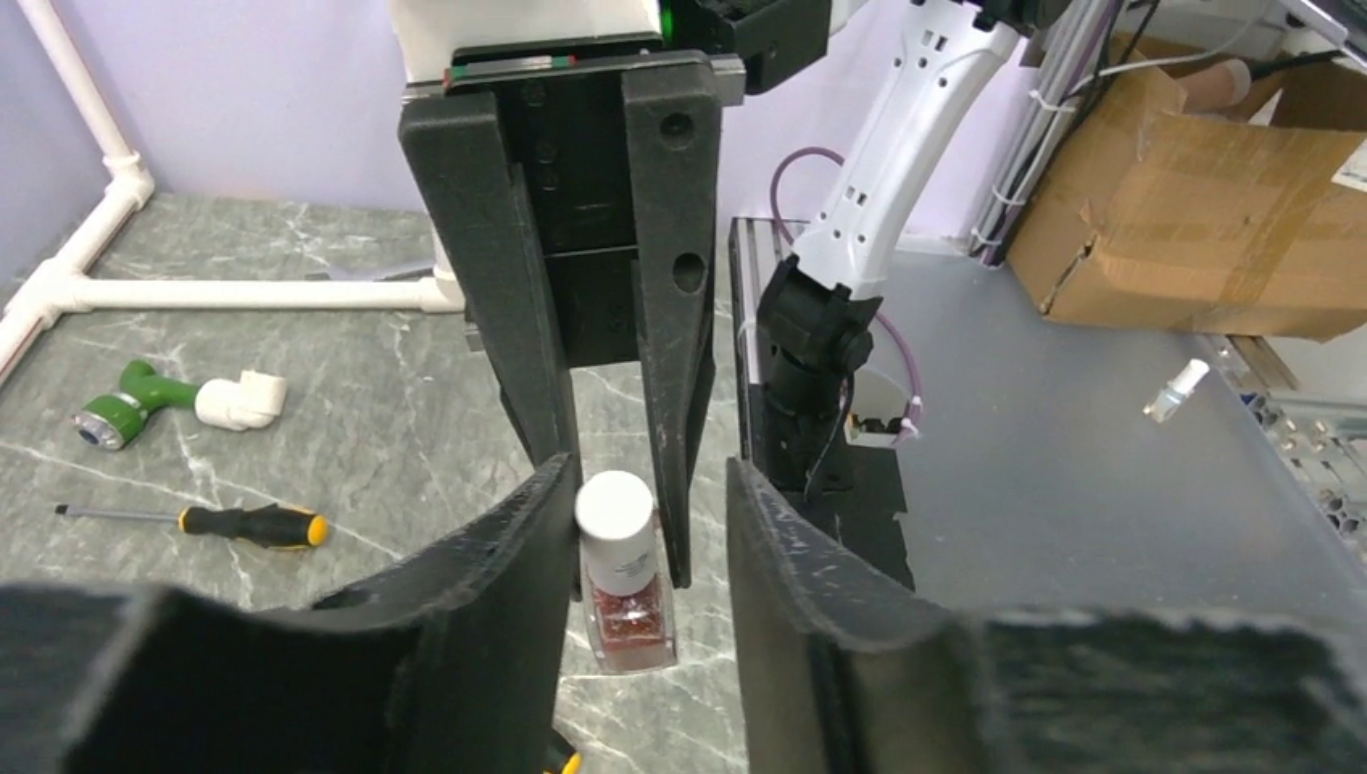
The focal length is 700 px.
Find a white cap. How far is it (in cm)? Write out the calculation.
Position in the image: (614, 500)
Opposite edges: (581, 535), (654, 531)
Apparent size = √((654 - 581)² + (535 - 531)²) = 73 px
Physical size ≈ 1.4 cm
Depth = focal length × physical size / apparent size = 700 × 1.4 / 73 = 13.4 cm
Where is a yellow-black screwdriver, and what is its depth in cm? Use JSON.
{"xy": [287, 528], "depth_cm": 48.2}
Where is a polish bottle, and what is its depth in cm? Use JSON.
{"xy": [629, 600], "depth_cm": 15.6}
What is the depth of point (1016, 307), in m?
0.76
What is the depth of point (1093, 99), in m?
0.68
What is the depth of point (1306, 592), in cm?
54.7
